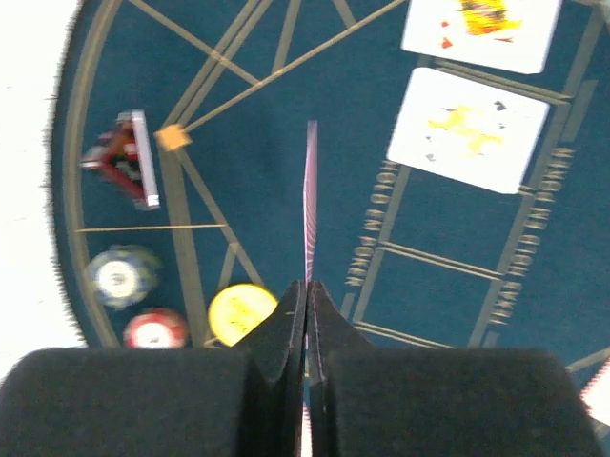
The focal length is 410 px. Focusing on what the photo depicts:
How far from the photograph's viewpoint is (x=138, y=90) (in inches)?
11.25

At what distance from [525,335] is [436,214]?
0.373ft

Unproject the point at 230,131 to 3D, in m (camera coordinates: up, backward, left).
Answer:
(0.067, -0.286, 0.052)

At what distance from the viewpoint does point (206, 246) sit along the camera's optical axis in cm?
30.1

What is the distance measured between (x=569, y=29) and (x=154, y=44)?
0.273 metres

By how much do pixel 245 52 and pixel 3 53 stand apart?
0.565ft

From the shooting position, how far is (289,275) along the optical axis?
301 millimetres

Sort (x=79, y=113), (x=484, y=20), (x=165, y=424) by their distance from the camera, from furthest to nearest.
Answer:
(x=79, y=113) → (x=484, y=20) → (x=165, y=424)

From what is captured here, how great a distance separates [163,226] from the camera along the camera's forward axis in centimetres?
30.1

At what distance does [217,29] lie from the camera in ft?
0.902

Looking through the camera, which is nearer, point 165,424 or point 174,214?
point 165,424

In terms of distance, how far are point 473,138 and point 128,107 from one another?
0.238 meters

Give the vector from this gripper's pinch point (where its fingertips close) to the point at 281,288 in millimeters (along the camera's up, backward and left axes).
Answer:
(-24, -154, 19)

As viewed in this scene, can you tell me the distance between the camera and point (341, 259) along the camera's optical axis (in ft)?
0.969

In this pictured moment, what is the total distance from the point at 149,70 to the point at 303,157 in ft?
0.397

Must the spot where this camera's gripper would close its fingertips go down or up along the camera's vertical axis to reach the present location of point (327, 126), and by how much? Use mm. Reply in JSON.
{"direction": "up", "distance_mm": 90}

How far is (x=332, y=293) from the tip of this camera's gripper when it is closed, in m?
0.155

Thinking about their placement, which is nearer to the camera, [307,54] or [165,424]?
[165,424]

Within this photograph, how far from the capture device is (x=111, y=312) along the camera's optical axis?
31.6 centimetres

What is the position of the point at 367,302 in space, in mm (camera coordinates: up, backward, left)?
(-54, -300, -46)

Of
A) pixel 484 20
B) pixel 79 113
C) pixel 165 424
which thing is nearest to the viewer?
pixel 165 424

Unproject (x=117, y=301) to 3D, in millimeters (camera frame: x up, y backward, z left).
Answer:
(-51, -289, 131)

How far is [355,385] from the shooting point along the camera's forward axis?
3.2 cm

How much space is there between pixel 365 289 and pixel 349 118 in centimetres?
12.2

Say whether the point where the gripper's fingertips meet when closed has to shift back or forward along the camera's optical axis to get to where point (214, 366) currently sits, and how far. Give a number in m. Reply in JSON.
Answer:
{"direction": "back", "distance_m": 0.116}

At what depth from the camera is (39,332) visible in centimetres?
32.8

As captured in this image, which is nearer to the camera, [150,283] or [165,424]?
[165,424]
